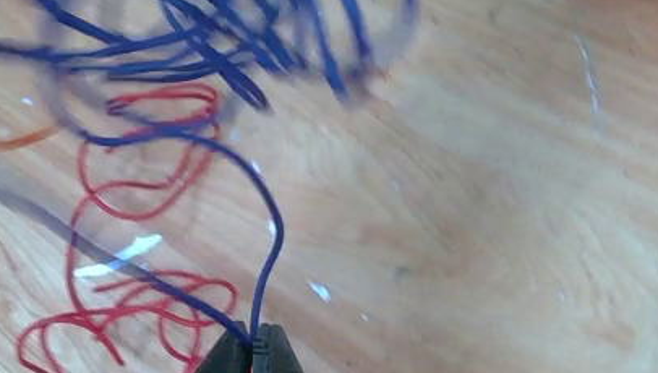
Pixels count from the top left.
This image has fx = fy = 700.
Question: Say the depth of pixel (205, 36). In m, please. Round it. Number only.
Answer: 0.25

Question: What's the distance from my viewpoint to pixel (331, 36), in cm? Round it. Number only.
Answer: 24

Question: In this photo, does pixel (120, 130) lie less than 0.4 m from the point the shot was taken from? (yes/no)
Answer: Yes

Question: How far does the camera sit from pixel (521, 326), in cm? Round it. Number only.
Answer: 20

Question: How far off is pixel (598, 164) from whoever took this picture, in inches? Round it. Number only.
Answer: 8

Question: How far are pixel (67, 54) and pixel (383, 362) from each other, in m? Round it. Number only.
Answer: 0.16

